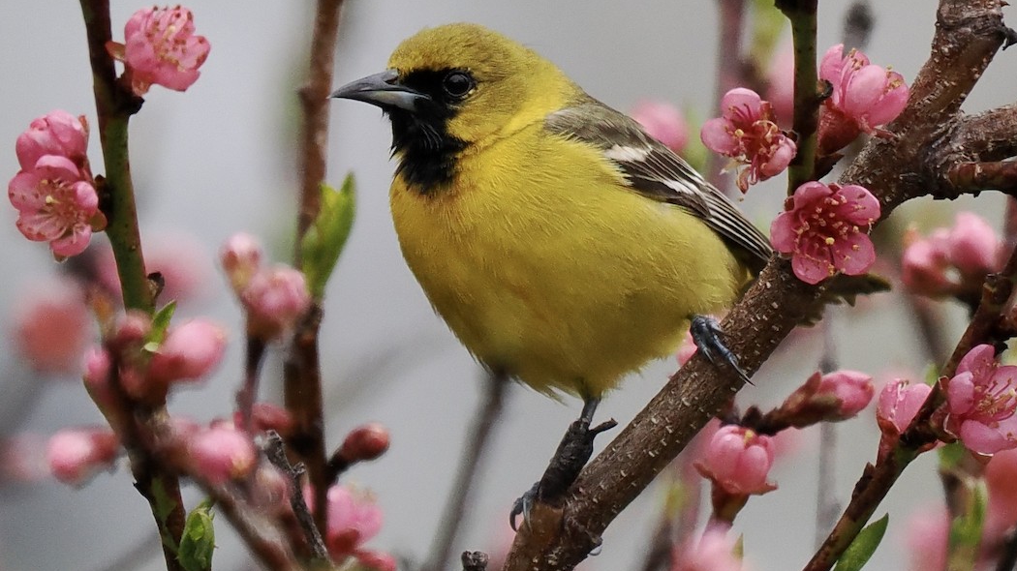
Quick sanity check: point (23, 380) more than 93cm out from the camera?
A: No
B: Yes
A: No
What is the true 3D distance from the pink blossom cluster located at (56, 185) to point (955, 6)?
A: 15.6cm
B: 25.1cm
A: 15.6cm
For the log: distance between point (564, 471) and point (70, 232)?
A: 20.7cm
B: 10.4cm
C: 40.9cm
D: 81.1cm
B: 10.4cm
